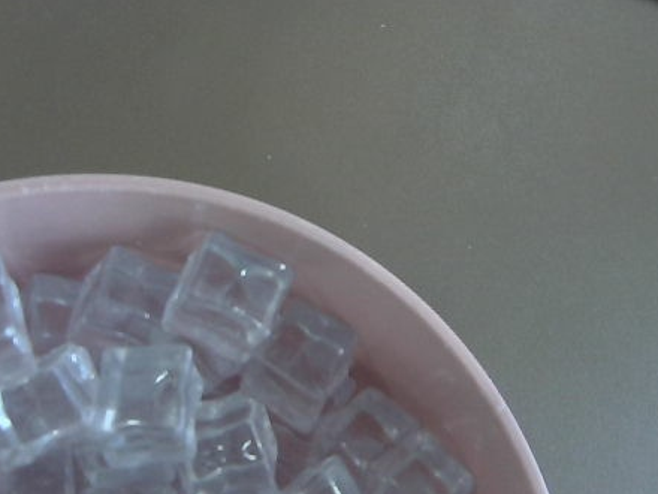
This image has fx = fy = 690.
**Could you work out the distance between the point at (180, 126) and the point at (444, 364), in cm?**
It comes to 14.0 cm.

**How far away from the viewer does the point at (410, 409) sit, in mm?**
About 191 mm from the camera.

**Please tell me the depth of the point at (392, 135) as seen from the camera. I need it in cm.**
It's about 27.6 cm away.

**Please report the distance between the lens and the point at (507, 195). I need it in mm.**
That's 283 mm.

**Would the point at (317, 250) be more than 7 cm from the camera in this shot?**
Yep.

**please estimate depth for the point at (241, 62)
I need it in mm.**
Looks like 267 mm.

